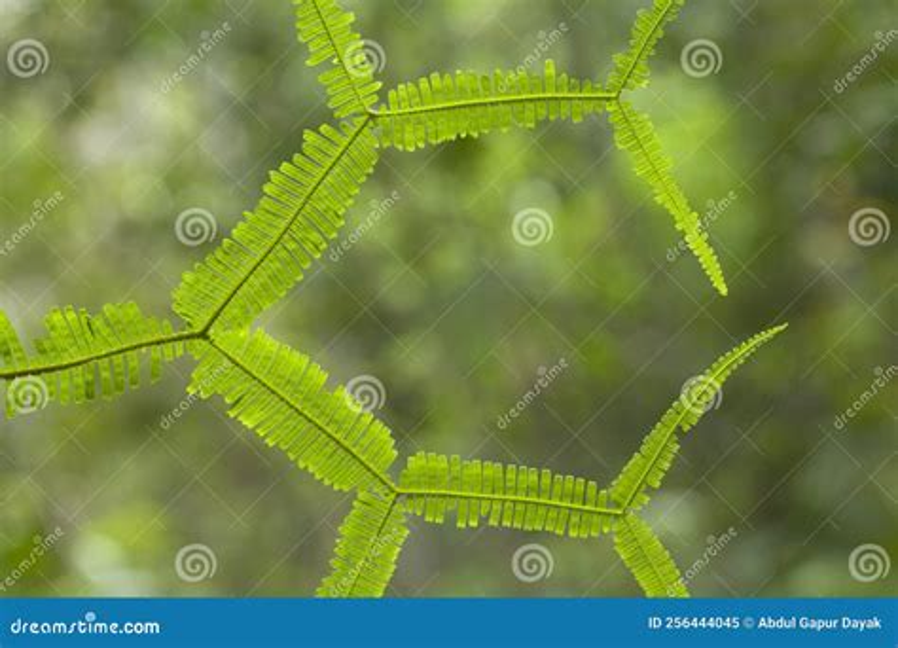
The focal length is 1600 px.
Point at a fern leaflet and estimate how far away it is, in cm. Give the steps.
Pixel: (482, 105)
Opposite edges: (374, 118), (612, 95)
Span in pixels = sqrt((612 - 374)^2 + (118 - 95)^2) = 239 px
Physical span ≈ 8.5 cm
Depth = focal length * physical span / span in pixels = 1600 * 8.5 / 239 = 56.9 cm
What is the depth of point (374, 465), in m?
0.56
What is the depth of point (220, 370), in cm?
54.3
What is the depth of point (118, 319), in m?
0.53
